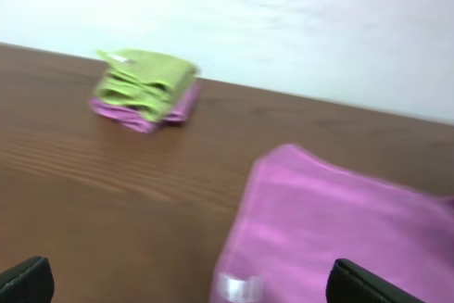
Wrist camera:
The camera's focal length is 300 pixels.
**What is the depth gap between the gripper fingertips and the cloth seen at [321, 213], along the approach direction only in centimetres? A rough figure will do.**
22

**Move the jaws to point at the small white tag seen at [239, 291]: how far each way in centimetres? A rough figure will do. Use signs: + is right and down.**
(+5, +14)

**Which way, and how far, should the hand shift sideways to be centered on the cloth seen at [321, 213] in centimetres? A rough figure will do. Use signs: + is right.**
+15

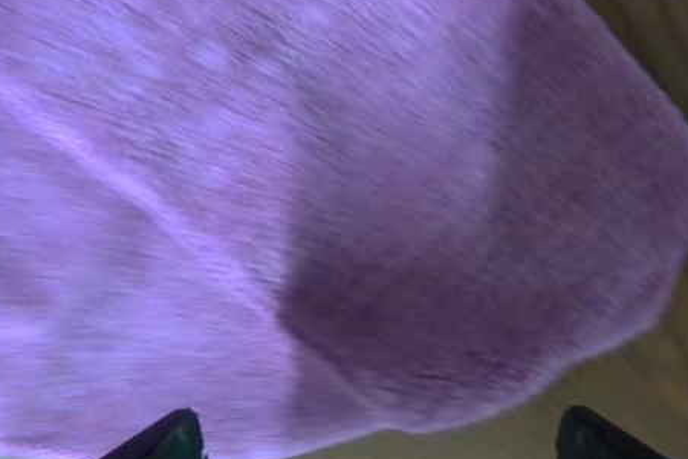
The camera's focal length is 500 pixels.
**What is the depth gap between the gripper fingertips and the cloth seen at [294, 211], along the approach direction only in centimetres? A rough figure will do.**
6

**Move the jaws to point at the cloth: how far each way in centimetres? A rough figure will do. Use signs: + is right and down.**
(-2, -3)

